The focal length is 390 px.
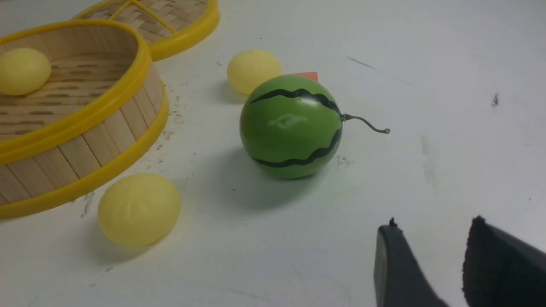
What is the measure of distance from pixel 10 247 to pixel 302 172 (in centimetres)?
22.3

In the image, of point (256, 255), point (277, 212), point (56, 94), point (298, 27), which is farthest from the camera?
point (298, 27)

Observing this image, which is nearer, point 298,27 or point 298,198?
point 298,198

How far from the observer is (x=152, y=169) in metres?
0.330

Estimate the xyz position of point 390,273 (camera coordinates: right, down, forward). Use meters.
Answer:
(0.025, 0.026, 0.088)

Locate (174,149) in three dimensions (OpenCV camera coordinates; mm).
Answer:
(-96, -10, 347)

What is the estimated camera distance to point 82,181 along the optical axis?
313 millimetres

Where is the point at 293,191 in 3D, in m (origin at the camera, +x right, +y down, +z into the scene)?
(0.009, 0.024, 0.292)

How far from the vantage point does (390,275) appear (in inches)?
3.46

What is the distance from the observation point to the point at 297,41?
0.470 m

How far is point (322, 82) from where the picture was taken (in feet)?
1.303

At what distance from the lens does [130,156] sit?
1.098 feet

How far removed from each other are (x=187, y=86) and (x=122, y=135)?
0.121m

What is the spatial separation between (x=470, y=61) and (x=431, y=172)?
16.8 cm

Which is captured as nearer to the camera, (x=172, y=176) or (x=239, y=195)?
(x=239, y=195)

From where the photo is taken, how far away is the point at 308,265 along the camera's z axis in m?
0.245

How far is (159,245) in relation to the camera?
0.271 meters

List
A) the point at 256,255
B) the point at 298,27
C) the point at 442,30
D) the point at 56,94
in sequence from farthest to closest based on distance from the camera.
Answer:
the point at 298,27
the point at 442,30
the point at 56,94
the point at 256,255

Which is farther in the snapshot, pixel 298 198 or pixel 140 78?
pixel 140 78

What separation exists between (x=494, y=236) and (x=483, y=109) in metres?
0.272

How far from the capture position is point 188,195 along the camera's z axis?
0.993ft

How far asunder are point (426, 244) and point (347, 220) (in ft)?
0.170

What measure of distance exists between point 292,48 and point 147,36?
7.04 inches
